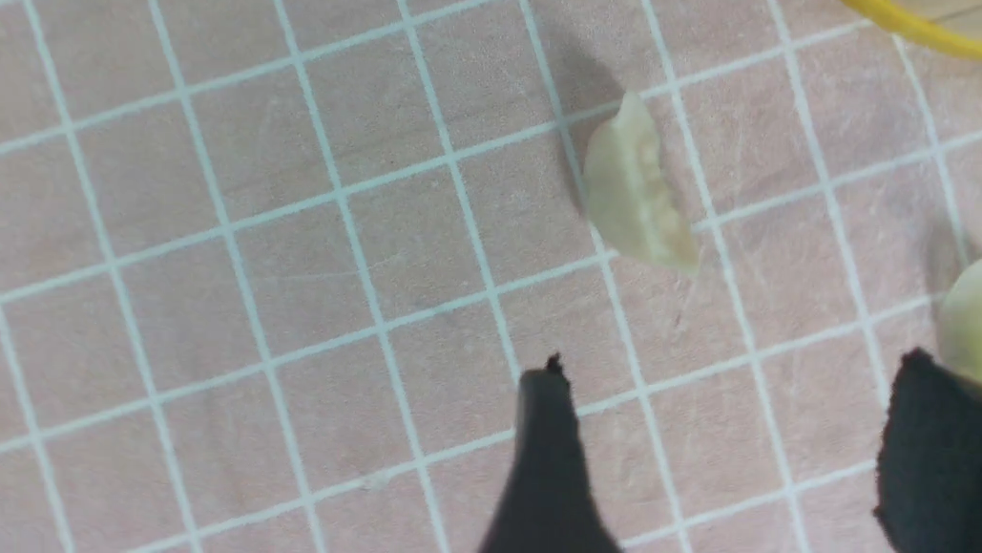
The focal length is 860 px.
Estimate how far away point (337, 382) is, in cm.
29.8
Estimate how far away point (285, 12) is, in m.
0.296
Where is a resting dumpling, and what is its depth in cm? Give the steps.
Location: (636, 217)
Edges: (588, 209), (666, 181)
Apparent span = √((666 - 588)² + (209 - 181)²) = 83 px
Real span ≈ 2.7 cm
Depth = focal length × real span / apparent span = 860 × 2.7 / 83 = 28.0 cm
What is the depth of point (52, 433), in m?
0.292
